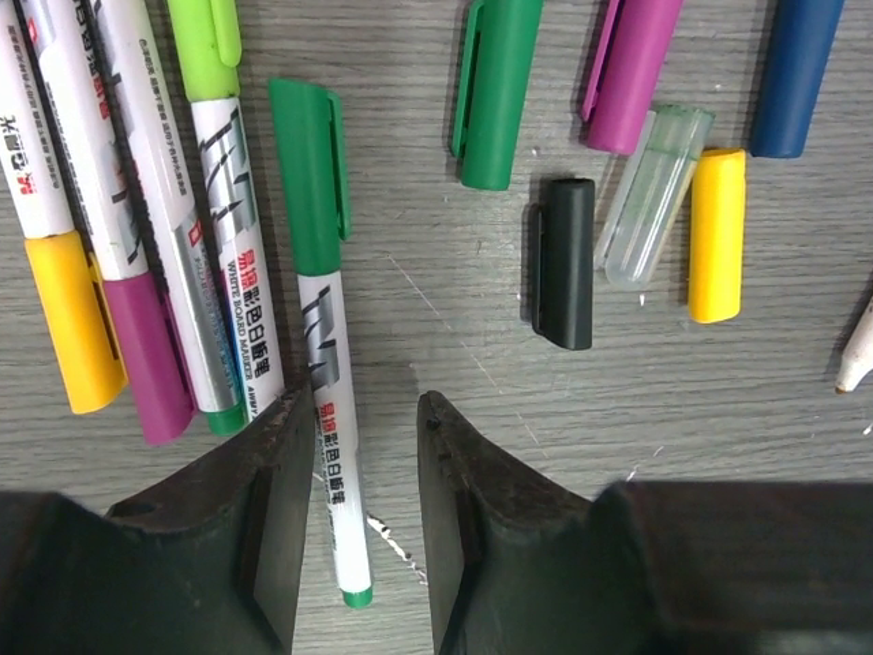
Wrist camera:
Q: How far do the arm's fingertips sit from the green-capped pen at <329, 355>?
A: ~1.8 cm
